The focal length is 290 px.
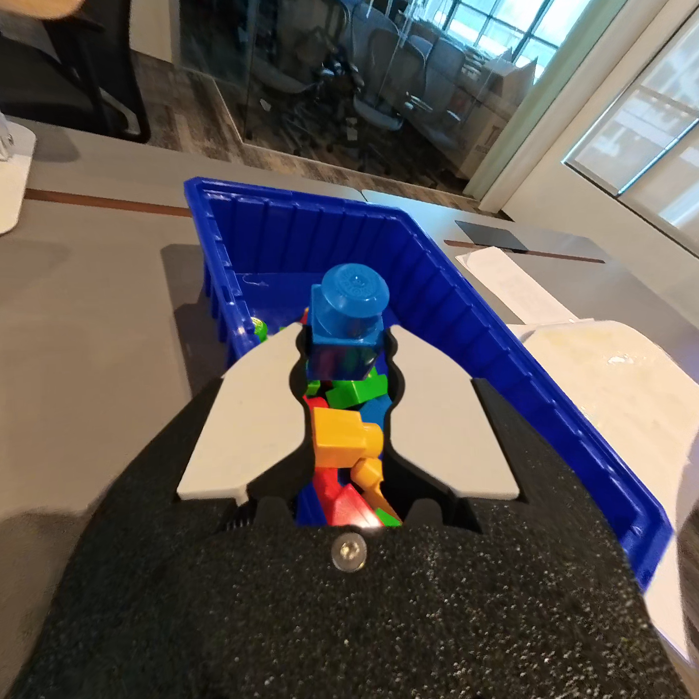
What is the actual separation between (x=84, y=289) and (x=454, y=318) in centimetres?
37.8

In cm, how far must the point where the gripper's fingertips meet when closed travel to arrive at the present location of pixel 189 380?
18.4

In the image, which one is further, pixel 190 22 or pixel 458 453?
pixel 190 22

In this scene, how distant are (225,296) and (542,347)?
497 millimetres

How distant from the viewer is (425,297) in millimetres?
382

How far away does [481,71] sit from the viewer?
3.087 meters

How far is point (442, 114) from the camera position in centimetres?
307.9

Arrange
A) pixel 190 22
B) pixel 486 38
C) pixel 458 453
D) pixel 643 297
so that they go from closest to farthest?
pixel 458 453 → pixel 643 297 → pixel 190 22 → pixel 486 38

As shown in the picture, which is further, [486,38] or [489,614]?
[486,38]

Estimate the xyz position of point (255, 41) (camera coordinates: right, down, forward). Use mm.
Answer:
(-700, -2301, 2190)

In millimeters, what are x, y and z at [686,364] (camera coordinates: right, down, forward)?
(893, 39, 778)

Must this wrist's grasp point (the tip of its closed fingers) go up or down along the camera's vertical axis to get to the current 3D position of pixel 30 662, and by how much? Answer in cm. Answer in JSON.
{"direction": "down", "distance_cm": 5.4}

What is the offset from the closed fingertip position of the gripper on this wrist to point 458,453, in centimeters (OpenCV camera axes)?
(2.6, 3.4, -7.4)

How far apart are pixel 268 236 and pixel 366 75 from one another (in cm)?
339.7

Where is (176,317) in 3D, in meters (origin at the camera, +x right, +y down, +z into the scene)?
(-0.171, -0.032, 0.290)

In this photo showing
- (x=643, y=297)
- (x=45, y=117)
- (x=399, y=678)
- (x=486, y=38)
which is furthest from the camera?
(x=486, y=38)

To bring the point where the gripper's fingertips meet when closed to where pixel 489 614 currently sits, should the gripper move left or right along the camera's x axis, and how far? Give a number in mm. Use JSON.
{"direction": "right", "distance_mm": 21}

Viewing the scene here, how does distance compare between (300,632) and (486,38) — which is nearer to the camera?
(300,632)

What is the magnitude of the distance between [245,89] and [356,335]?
3892 mm

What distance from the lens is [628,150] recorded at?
280.2 cm

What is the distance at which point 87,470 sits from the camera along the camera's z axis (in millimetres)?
197

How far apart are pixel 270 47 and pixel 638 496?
3.380m

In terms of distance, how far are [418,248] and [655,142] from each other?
392.7 cm

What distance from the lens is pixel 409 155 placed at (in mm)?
3397

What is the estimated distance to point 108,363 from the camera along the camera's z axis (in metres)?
0.241

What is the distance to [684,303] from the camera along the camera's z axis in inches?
99.82

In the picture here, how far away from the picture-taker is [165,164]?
435mm
